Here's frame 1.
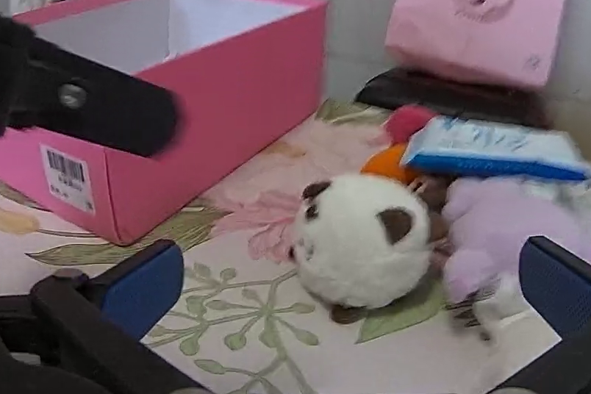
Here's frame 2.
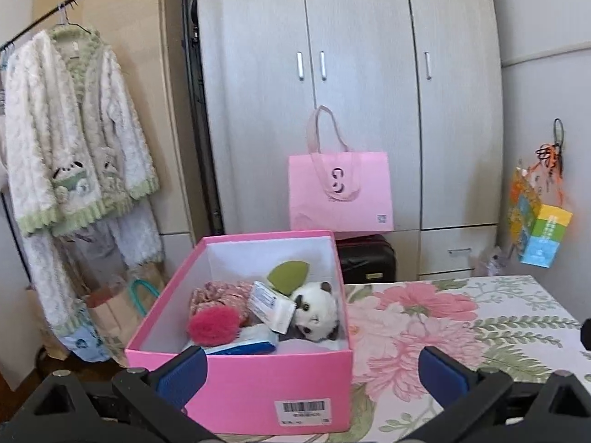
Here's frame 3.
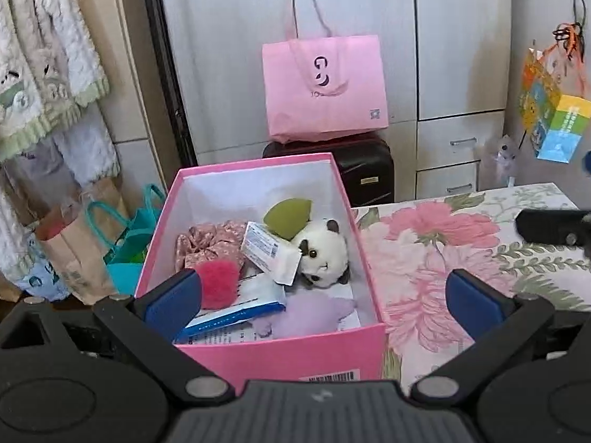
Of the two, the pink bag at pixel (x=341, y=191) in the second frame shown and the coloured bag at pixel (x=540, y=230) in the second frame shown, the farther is the pink bag.
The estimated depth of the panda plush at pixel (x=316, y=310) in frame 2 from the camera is 0.415 meters.
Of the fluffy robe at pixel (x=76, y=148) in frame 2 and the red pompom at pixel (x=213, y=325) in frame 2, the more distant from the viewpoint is the fluffy robe.
